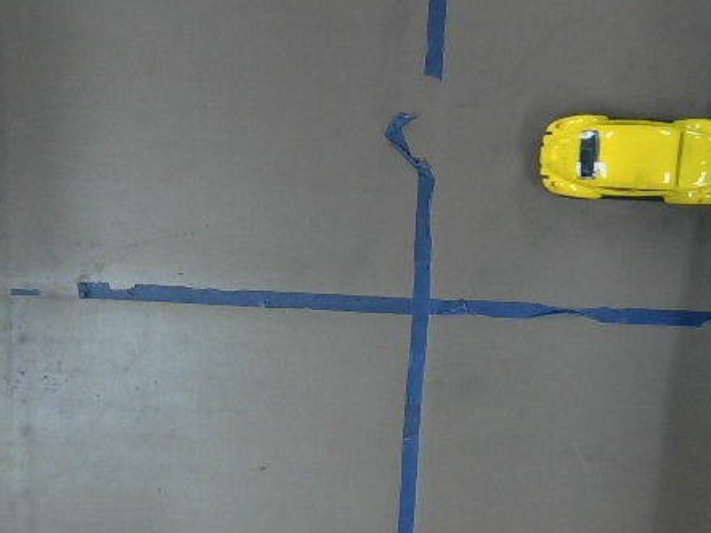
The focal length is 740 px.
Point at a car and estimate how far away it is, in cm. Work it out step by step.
Location: (596, 156)
Endpoints: (633, 196), (636, 121)
Size in pixels = sqrt((636 - 633)^2 + (196 - 121)^2) = 75 px
Actual size: about 4.2 cm
Distance from the camera = focal length * actual size / size in pixels = 740 * 4.2 / 75 = 41.4 cm
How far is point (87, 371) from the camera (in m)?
0.464
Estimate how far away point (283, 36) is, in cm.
42.6
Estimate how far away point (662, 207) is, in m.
0.443
